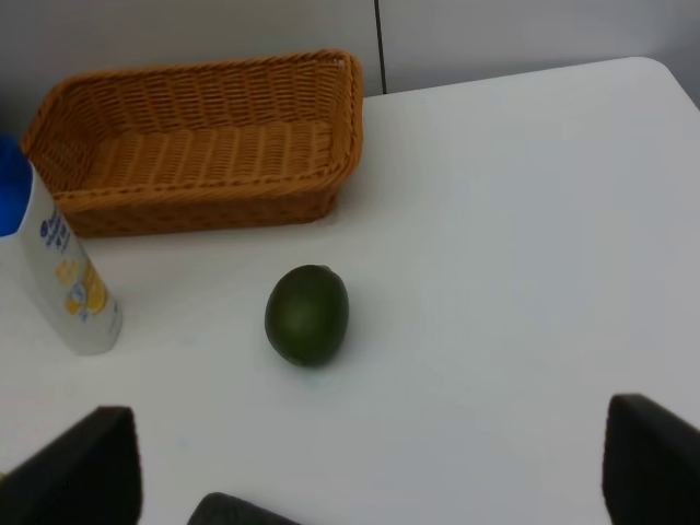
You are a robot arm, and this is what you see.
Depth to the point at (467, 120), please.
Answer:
Roughly 620 millimeters.
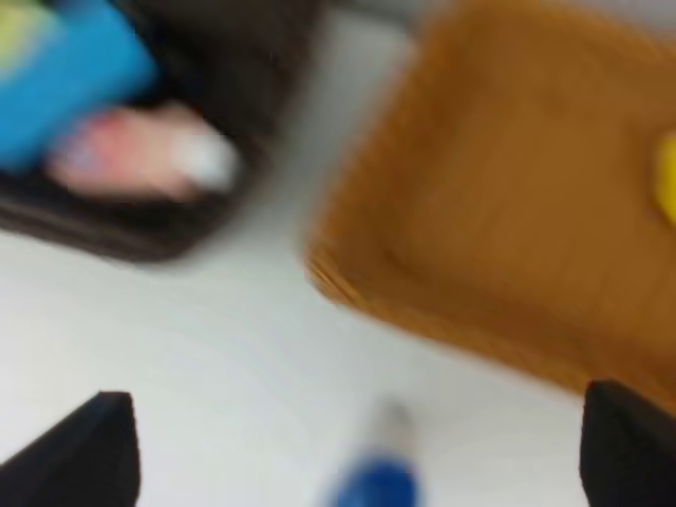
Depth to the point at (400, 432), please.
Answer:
Roughly 371 millimeters.
